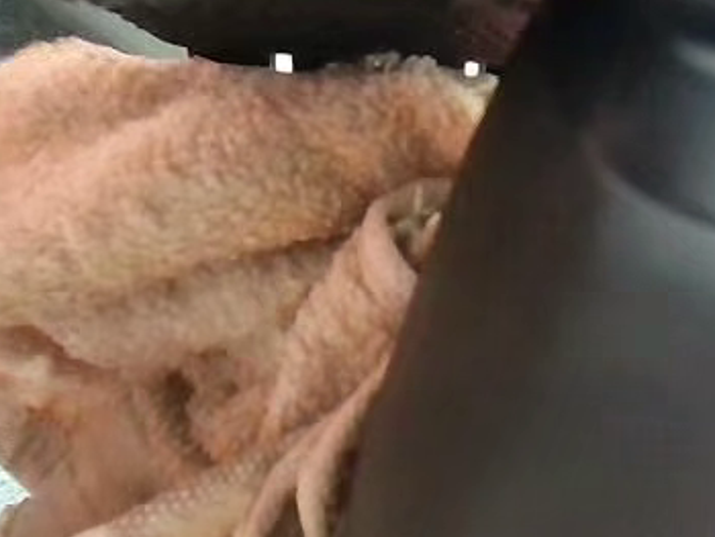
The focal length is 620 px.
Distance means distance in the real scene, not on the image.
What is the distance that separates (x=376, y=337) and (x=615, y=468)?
1.24 inches

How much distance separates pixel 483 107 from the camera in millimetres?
75

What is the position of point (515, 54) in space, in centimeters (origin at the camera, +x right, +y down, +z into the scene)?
(1.7, -2.3, 6.4)

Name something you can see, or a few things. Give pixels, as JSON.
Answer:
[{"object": "cloth", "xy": [99, 319]}]

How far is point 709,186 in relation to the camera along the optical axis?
54 millimetres

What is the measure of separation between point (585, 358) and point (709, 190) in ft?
0.067

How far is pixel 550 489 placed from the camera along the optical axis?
69mm

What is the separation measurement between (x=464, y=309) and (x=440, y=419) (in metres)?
0.013

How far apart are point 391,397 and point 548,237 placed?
0.094 feet

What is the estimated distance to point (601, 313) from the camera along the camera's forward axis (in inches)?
2.47

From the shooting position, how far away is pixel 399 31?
0.072m

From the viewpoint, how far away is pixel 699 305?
2.38 inches

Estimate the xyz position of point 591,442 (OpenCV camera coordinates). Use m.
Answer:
(0.025, 0.018, 0.067)

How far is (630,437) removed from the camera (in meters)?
0.066

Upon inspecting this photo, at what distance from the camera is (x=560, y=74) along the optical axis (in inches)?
2.34
